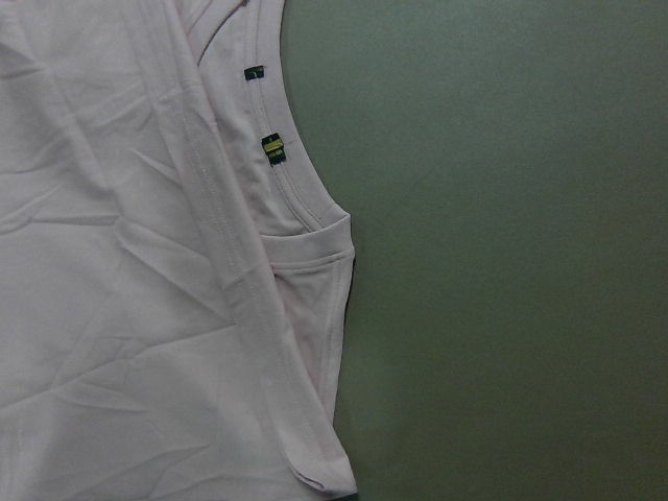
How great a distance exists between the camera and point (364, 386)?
0.280 meters

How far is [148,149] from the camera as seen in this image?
316 millimetres

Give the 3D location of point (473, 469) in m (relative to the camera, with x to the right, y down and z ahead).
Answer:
(0.075, 0.120, 0.263)

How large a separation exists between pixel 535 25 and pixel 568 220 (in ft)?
0.357

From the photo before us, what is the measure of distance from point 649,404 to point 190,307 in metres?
0.262

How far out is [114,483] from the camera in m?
0.312

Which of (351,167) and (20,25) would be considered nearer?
(351,167)

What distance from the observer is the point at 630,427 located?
246 millimetres

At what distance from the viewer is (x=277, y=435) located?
0.288m

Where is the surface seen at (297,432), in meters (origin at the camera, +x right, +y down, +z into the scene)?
(-0.022, 0.108, 0.285)

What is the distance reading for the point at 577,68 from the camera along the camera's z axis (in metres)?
0.259

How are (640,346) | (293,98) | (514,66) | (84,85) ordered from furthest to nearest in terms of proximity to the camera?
(84,85) > (293,98) > (514,66) > (640,346)

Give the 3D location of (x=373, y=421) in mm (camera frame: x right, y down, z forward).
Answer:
(22, 99, 278)

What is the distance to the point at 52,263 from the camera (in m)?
0.331

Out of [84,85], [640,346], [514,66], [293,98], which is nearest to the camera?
[640,346]

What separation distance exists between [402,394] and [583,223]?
0.443 feet

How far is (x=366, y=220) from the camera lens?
0.283 metres

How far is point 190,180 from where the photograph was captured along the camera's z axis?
30.7cm

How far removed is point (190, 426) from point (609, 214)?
10.69 inches

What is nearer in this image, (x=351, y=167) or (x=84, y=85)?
(x=351, y=167)

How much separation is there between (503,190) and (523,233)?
26 millimetres

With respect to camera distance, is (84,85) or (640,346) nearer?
(640,346)

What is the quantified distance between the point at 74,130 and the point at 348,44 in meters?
0.195
